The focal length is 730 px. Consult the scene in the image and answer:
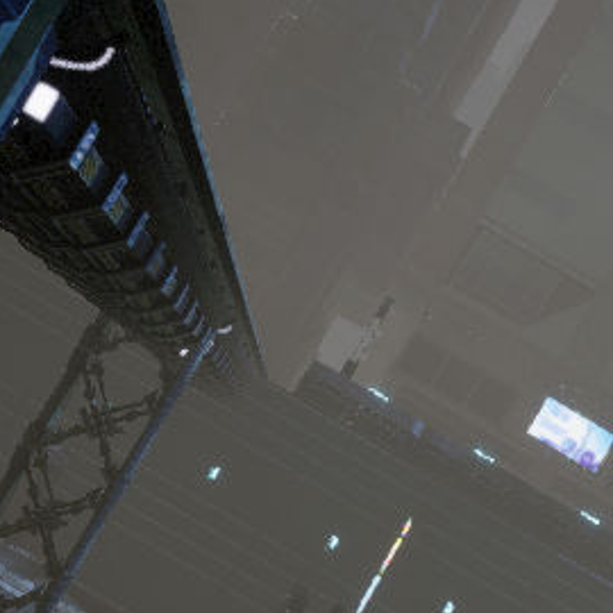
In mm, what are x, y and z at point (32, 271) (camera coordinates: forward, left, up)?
(33570, 12208, 1277)

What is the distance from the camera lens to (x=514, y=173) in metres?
51.6

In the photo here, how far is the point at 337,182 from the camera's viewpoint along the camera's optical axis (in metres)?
50.7

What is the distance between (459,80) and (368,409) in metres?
33.1

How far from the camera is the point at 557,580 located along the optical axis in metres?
30.7

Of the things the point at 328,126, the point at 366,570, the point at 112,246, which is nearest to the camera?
the point at 112,246

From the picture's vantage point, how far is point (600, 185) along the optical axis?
168 ft

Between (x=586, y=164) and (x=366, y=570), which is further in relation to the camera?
(x=586, y=164)

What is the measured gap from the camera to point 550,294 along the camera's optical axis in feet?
164

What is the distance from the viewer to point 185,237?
42.4 ft

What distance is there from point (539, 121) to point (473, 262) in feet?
33.2

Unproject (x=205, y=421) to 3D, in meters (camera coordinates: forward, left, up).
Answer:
(32.10, 4.51, -5.25)

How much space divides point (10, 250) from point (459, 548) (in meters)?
24.1

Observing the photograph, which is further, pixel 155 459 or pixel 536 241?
pixel 536 241

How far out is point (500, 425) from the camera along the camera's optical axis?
1859 inches

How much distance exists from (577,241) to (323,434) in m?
26.8

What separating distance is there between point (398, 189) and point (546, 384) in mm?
16847

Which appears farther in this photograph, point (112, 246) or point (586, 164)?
point (586, 164)

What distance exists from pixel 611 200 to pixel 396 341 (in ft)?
102

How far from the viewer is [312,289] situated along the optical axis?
161ft

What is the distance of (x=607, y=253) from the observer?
164 feet

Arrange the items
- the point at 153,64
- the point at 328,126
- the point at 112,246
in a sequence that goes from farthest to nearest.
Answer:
1. the point at 328,126
2. the point at 112,246
3. the point at 153,64

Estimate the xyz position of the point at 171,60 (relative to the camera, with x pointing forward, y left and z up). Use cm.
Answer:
(839, 142, 246)
